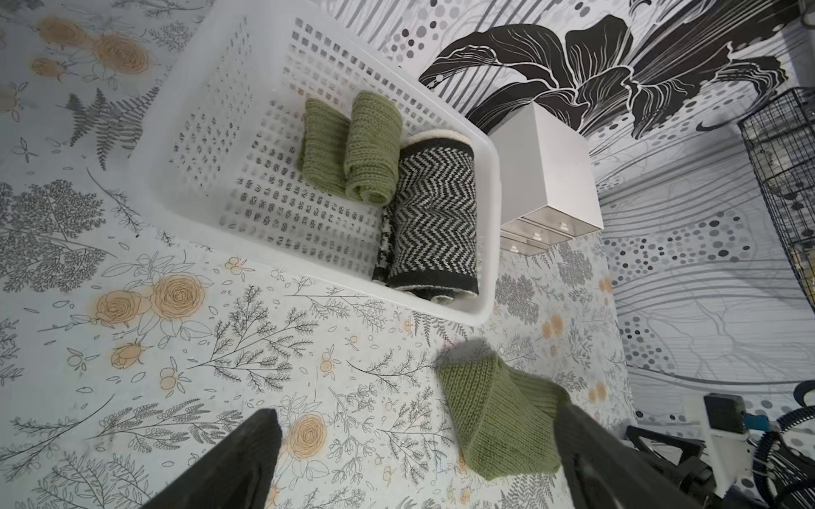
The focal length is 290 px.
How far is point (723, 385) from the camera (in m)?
0.613
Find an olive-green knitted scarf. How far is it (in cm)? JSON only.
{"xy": [505, 404], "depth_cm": 44.0}
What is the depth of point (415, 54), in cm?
46.4
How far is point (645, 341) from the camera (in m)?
0.736
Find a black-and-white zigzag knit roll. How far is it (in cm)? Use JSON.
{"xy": [434, 200], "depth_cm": 36.4}
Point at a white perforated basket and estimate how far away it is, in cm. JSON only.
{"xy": [219, 188], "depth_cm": 31.0}
